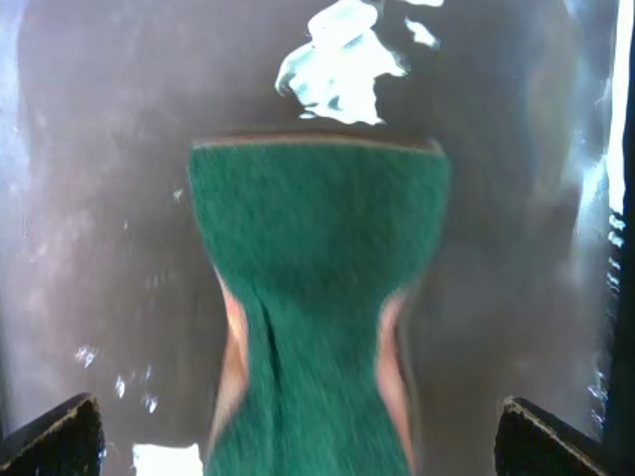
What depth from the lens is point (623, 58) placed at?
123 mm

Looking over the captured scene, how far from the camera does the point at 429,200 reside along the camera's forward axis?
0.102 meters

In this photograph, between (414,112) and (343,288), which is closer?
(343,288)

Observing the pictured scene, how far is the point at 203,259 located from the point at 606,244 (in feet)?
0.351

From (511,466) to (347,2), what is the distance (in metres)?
0.107

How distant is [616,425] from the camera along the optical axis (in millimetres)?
137

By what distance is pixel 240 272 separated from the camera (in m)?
0.100

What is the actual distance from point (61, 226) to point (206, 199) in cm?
5.7

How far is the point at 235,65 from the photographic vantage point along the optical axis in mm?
123

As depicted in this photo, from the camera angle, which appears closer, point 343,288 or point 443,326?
point 343,288

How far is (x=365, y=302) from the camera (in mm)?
102

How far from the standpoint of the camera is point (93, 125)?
0.126 m

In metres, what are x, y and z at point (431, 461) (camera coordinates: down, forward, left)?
(0.065, 0.144, -0.033)

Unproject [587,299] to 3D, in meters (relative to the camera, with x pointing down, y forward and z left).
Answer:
(0.017, 0.135, -0.073)

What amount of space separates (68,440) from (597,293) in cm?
13.0

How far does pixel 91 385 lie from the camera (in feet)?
0.457

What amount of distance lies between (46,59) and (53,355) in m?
0.081

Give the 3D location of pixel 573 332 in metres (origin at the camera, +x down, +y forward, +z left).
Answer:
(0.026, 0.136, -0.070)

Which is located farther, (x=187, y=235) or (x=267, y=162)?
(x=187, y=235)

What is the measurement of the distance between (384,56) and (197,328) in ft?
0.286

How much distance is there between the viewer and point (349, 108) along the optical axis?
0.125m
